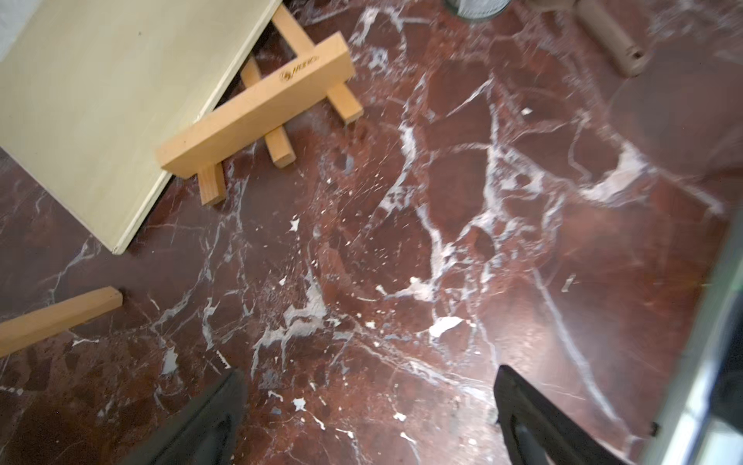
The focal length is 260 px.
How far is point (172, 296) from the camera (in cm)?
24.7
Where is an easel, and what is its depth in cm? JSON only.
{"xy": [258, 108], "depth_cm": 22.5}
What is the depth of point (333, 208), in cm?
24.9
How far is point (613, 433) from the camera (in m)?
0.19
